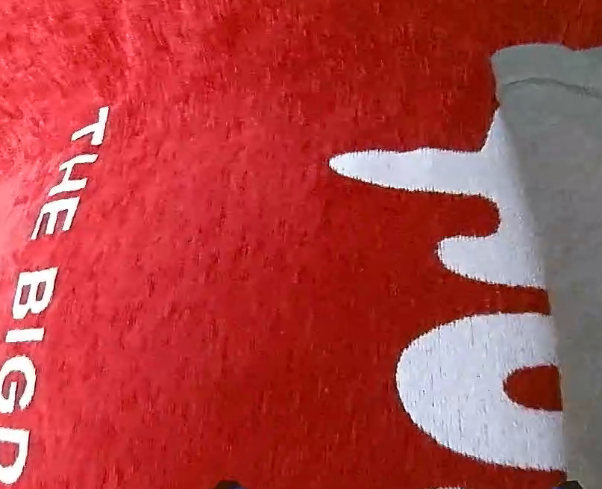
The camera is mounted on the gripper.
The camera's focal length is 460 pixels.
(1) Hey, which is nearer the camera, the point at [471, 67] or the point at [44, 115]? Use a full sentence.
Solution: For the point at [471, 67] versus the point at [44, 115], closer to the camera is the point at [471, 67].
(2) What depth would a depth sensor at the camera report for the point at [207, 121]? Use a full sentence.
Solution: As far as I can tell, the point at [207, 121] is 0.264 metres from the camera.
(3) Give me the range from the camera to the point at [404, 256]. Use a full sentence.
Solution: The range from the camera to the point at [404, 256] is 0.198 metres.
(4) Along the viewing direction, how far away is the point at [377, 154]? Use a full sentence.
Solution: Seen from the camera, the point at [377, 154] lies at a depth of 0.228 metres.
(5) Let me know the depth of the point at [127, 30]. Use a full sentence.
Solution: From the viewpoint of this photo, the point at [127, 30] is 0.234 metres away.
